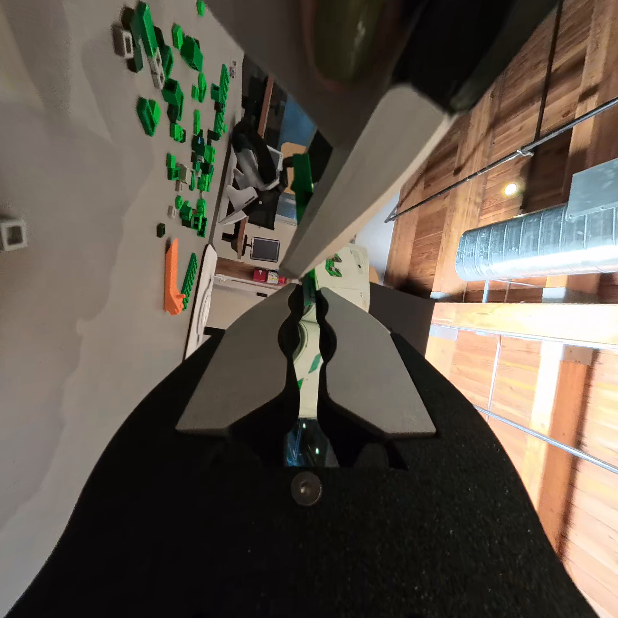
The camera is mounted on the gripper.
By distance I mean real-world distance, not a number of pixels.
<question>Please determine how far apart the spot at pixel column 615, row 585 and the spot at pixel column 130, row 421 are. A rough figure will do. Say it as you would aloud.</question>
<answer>Ten feet.</answer>
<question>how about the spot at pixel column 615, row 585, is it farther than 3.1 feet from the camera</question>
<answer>Yes.</answer>
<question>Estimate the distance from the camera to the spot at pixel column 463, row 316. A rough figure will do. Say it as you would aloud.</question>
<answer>Eight feet.</answer>
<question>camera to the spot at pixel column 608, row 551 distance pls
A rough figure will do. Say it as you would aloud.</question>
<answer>Six feet.</answer>
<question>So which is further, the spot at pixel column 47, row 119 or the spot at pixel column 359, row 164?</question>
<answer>The spot at pixel column 47, row 119.</answer>
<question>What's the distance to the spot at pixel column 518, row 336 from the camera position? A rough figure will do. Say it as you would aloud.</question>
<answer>Seven feet.</answer>
